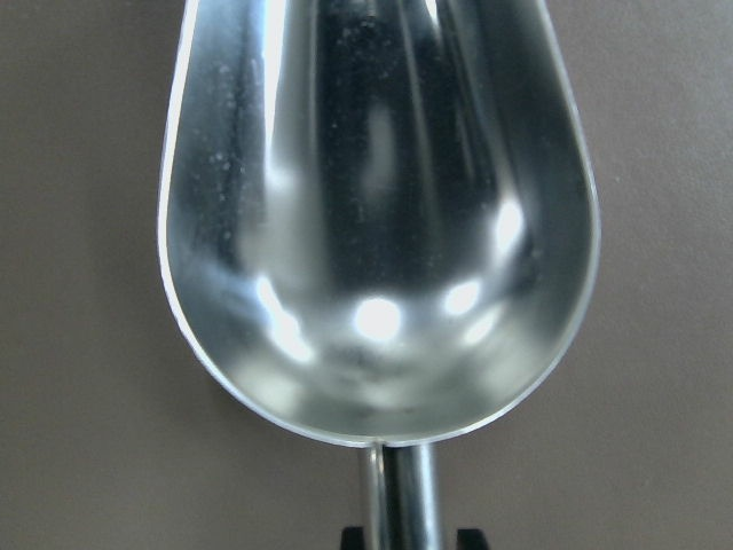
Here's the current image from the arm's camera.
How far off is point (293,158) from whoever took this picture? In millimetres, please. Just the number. 146
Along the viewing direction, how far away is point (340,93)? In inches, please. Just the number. 5.8
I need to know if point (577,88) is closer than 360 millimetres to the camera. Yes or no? yes
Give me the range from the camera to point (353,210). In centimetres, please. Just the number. 14.8
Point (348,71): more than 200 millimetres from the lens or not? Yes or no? no
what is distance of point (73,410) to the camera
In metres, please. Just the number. 0.163
